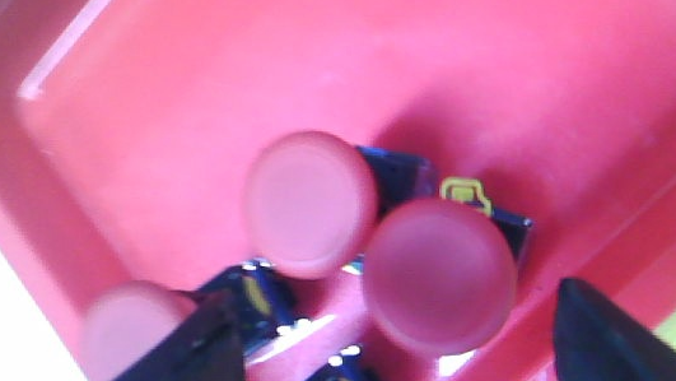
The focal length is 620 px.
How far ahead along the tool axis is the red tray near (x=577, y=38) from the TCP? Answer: About 112 mm
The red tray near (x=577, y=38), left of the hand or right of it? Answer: Right
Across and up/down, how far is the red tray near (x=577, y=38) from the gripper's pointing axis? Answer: Right by 61 mm; up by 37 mm
